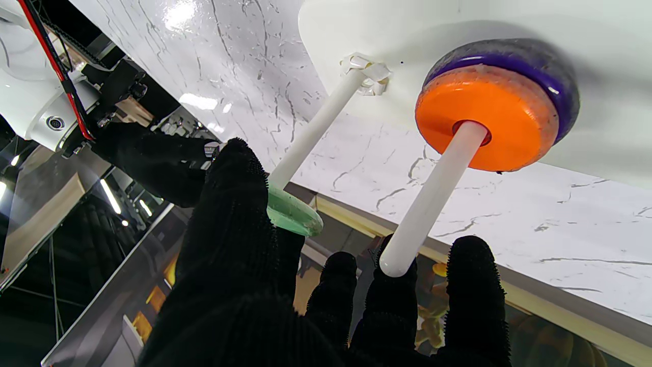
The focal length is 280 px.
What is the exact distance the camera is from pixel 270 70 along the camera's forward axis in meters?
0.293

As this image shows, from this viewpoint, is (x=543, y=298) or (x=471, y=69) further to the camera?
(x=543, y=298)

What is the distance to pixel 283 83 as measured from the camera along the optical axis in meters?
0.301

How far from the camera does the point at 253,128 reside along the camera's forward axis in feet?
1.667

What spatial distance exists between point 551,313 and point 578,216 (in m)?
0.398

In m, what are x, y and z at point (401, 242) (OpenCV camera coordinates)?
(0.029, 0.017, 0.094)

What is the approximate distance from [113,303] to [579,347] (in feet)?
4.649

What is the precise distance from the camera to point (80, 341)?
1074mm

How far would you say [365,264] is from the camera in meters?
0.727

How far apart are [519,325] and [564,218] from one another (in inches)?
15.37

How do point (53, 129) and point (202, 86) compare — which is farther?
point (202, 86)

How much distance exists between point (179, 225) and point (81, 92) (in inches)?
42.64

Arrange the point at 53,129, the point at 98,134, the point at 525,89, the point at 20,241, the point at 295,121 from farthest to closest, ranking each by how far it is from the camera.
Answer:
the point at 20,241 → the point at 295,121 → the point at 98,134 → the point at 53,129 → the point at 525,89

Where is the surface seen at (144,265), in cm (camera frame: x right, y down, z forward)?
(-71.4, 30.7, 116.1)

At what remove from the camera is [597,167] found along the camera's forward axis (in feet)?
0.374

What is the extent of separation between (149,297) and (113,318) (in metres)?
0.180

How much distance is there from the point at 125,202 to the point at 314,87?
5292 millimetres

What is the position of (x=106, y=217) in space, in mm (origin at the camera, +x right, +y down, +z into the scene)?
(-3311, 402, 4389)

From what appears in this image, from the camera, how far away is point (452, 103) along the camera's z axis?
0.335ft

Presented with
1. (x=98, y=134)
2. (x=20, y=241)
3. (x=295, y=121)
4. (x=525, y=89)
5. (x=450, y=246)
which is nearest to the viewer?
(x=525, y=89)

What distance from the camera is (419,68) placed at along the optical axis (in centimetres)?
12.8

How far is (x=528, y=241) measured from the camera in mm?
254

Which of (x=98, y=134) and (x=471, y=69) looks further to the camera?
(x=98, y=134)
